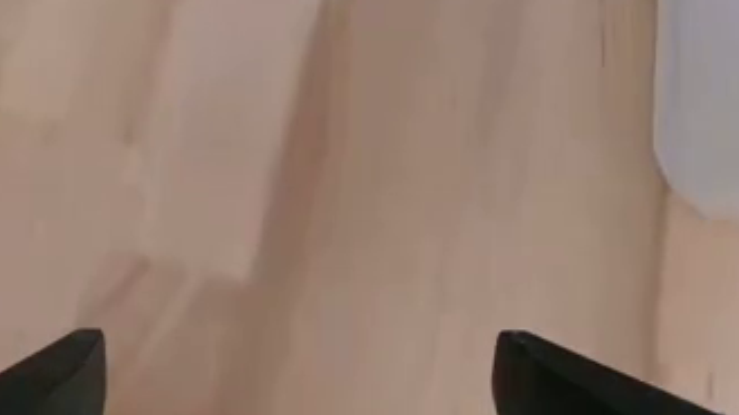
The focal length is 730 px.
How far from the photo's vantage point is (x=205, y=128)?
0.229 m

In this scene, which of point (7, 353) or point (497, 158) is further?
point (497, 158)

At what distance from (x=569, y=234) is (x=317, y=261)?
0.089m

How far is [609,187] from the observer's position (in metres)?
0.271

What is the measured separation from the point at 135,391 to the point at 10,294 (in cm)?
4.6

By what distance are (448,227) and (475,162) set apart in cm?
2.6

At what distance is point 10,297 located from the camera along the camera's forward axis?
0.195 metres

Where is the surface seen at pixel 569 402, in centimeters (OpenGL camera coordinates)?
(2.3, -2.3, -9.1)

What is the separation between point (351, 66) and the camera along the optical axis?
0.253m

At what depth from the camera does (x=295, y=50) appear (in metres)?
0.248

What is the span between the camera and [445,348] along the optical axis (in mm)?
234

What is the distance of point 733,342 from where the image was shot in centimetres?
26.8

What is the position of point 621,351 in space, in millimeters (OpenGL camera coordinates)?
(81, -47, -254)

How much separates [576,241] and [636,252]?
0.90 inches

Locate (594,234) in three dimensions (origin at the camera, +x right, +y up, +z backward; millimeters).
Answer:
(75, -9, -263)

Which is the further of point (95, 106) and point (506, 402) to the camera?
point (95, 106)

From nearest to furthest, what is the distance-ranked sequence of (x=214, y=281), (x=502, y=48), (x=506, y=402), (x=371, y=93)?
(x=506, y=402) < (x=214, y=281) < (x=371, y=93) < (x=502, y=48)

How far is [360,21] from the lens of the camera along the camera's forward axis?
259mm

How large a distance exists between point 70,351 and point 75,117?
144mm

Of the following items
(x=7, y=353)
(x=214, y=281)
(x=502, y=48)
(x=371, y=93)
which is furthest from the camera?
(x=502, y=48)

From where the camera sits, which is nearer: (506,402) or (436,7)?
(506,402)

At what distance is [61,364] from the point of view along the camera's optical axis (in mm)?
86

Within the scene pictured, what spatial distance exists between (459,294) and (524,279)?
24 mm
